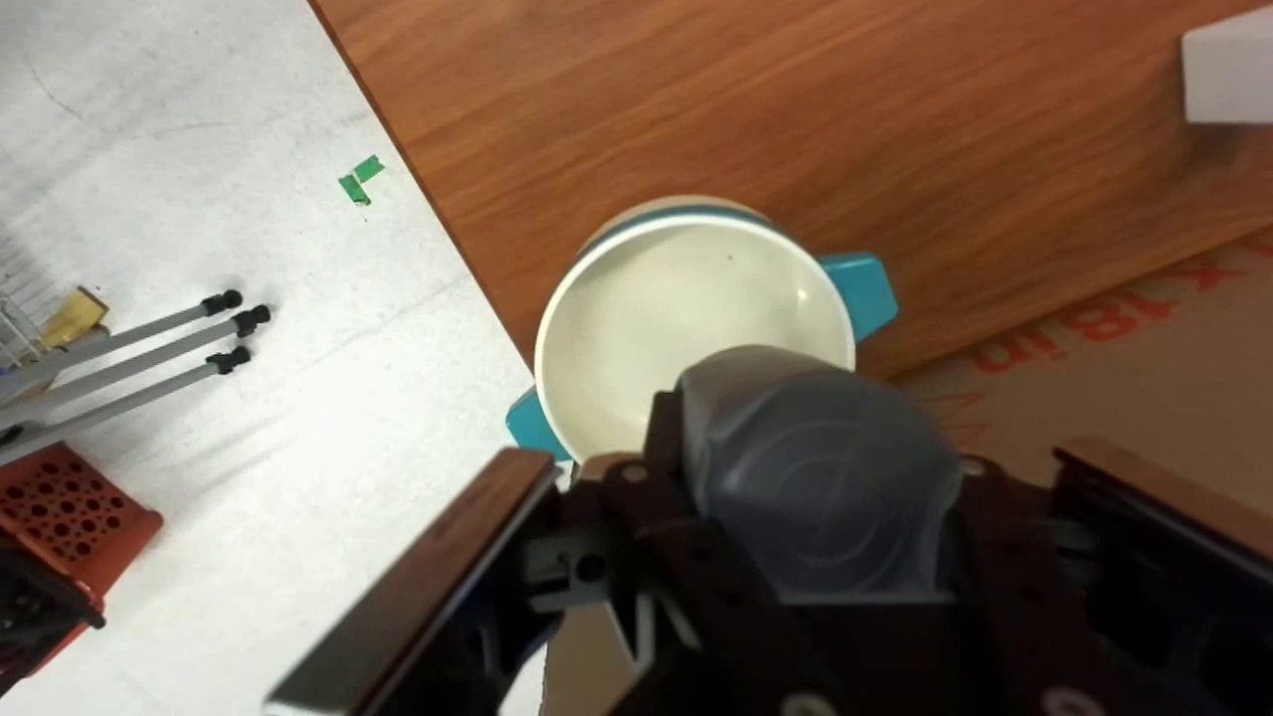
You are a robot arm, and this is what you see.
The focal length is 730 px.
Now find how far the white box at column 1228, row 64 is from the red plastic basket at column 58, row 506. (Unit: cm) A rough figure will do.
My estimate is 149 centimeters.
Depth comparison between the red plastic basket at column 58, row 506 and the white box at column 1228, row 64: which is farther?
The farther one is the red plastic basket.
